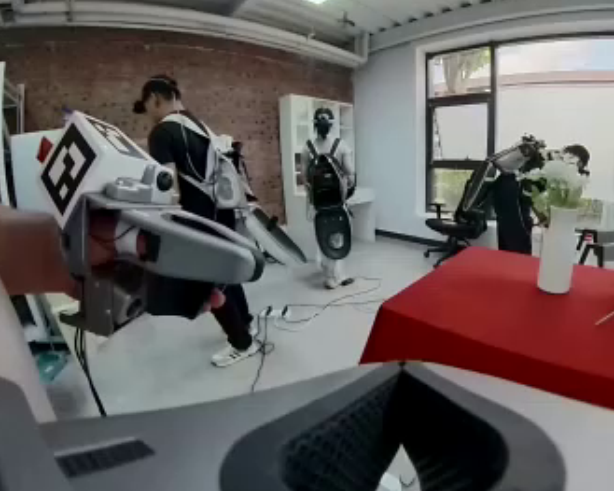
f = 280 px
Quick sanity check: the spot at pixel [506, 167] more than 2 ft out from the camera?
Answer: Yes.
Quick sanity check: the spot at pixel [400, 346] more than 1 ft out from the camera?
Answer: Yes.
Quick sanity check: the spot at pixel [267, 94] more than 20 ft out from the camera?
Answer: No.
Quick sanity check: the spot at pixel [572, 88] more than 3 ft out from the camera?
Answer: Yes.
